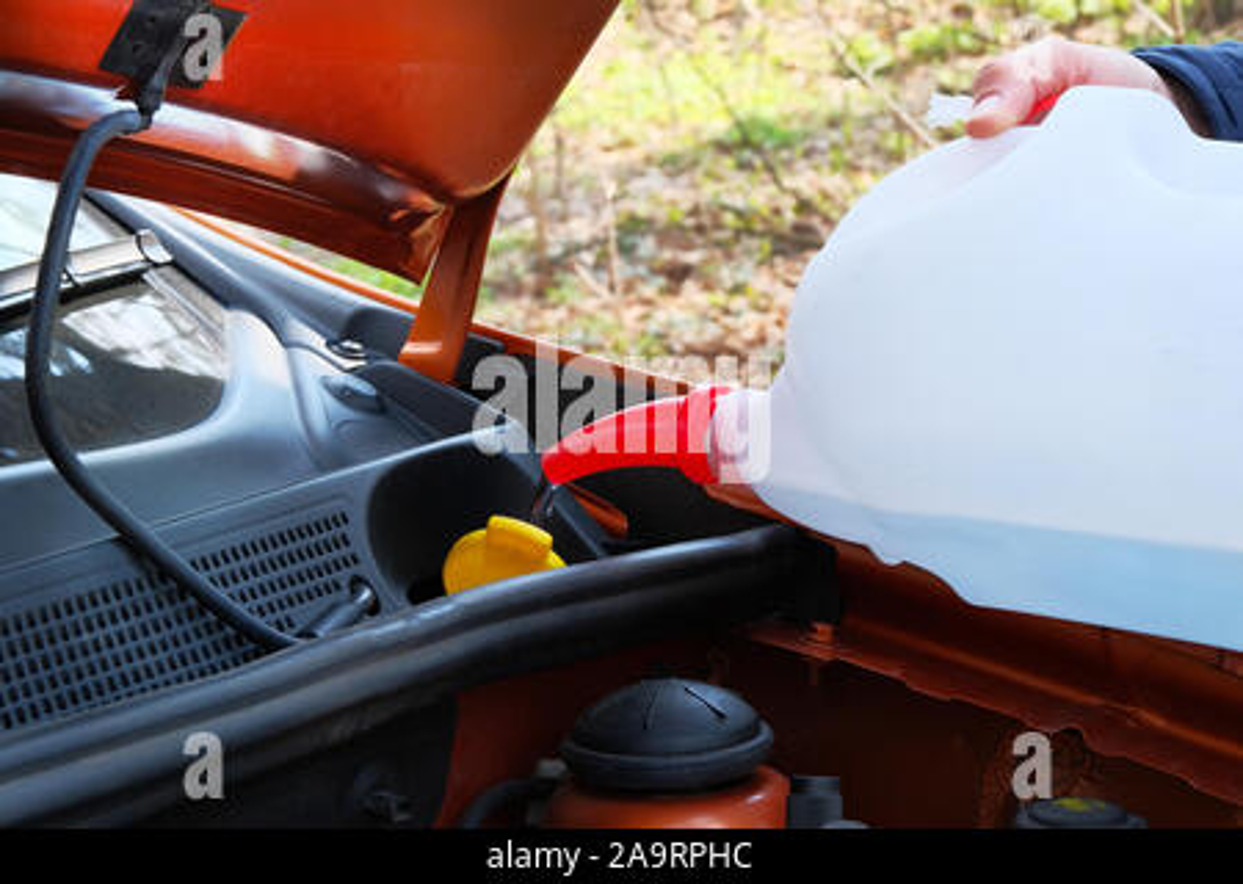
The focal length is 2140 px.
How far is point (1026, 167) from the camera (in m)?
1.02
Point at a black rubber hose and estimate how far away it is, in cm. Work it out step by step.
Location: (48, 410)
Edges: (75, 145), (247, 636)
Apparent span = sqrt((247 - 75)**2 + (636 - 145)**2) = 520 px
Physical span ~ 27.3 cm
Distance from the camera = focal length * physical span / apparent span = 2140 * 27.3 / 520 = 112.3 cm
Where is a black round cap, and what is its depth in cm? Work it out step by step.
Location: (667, 738)
Edges: (562, 747), (772, 730)
Apparent span = sqrt((772 - 562)**2 + (747 - 730)**2) = 211 px
Physical span ~ 10.6 cm
Distance from the camera = focal length * physical span / apparent span = 2140 * 10.6 / 211 = 107.5 cm
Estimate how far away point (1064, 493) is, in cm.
99.9
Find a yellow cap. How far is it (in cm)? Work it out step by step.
Location: (498, 553)
Edges: (443, 573), (551, 540)
Apparent span = sqrt((551 - 443)**2 + (573 - 540)**2) = 113 px
Physical span ~ 6.6 cm
Distance from the camera = focal length * physical span / apparent span = 2140 * 6.6 / 113 = 125.0 cm
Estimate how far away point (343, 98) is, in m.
1.29
